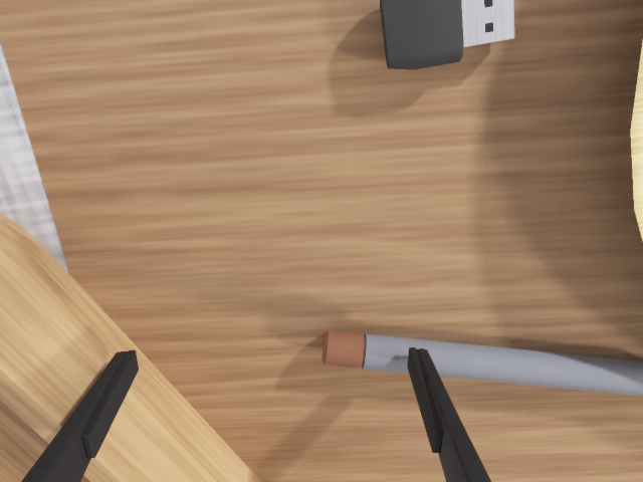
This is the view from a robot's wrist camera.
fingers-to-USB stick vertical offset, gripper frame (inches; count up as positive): 3.4
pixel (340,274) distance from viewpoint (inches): 5.9
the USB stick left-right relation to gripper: right
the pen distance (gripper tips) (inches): 2.5
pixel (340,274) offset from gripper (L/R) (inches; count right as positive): 0.8
